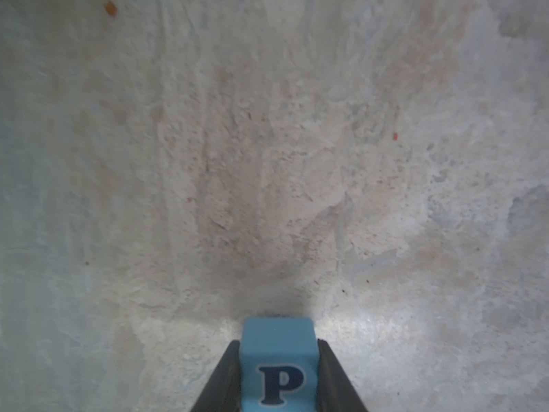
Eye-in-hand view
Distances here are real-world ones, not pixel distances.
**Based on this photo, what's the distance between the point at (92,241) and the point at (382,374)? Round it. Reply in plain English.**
They're about 14 centimeters apart.

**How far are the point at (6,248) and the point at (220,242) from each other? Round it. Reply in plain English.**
Roughly 9 centimeters.

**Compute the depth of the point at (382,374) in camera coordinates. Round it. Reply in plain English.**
It's about 11 centimeters away.

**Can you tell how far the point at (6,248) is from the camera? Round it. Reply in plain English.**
That's 9 centimeters.

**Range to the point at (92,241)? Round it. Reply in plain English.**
The depth is 9 centimeters.

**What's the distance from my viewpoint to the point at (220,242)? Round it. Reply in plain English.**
Its depth is about 9 centimeters.

